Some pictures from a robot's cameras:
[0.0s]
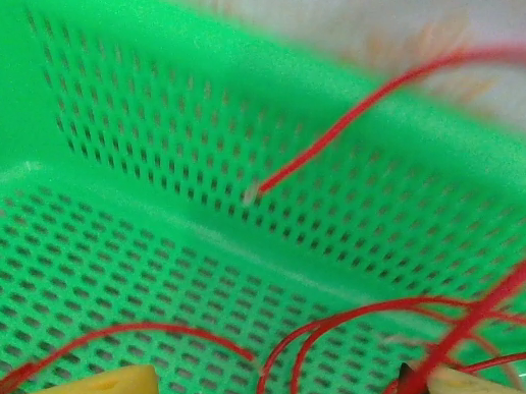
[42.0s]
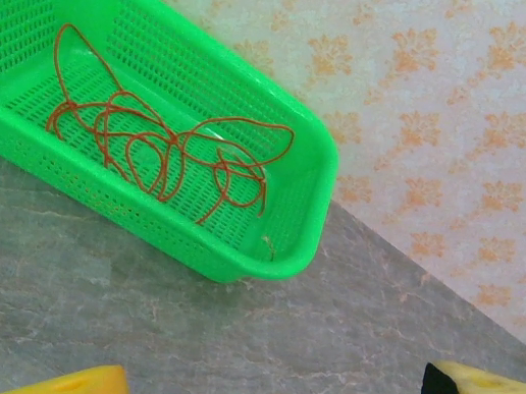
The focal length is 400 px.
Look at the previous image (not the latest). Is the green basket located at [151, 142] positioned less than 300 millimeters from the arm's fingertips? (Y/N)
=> Y
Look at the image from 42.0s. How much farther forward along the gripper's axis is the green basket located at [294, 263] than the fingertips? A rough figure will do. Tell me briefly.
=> Close to 242 millimeters.
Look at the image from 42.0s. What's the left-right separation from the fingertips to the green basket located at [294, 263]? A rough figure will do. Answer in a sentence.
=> It comes to 18 millimeters right.
